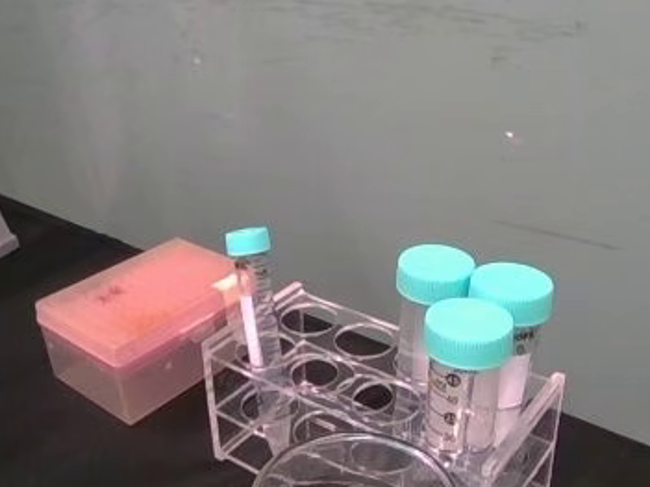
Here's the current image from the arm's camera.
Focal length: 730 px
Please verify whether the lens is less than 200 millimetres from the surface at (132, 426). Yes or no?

No

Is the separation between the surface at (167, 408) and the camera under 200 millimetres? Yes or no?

No

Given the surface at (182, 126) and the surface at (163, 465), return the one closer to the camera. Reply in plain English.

Between the surface at (182, 126) and the surface at (163, 465), the one closer to the camera is the surface at (163, 465).

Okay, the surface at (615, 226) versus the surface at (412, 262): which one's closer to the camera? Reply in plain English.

Between the surface at (412, 262) and the surface at (615, 226), the nearer to the camera turns out to be the surface at (412, 262).

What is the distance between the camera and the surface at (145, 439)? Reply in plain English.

The image puts the surface at (145, 439) at a depth of 405 millimetres.

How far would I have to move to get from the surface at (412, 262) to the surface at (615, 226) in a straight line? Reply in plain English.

The distance of the surface at (412, 262) from the surface at (615, 226) is about 397 millimetres.

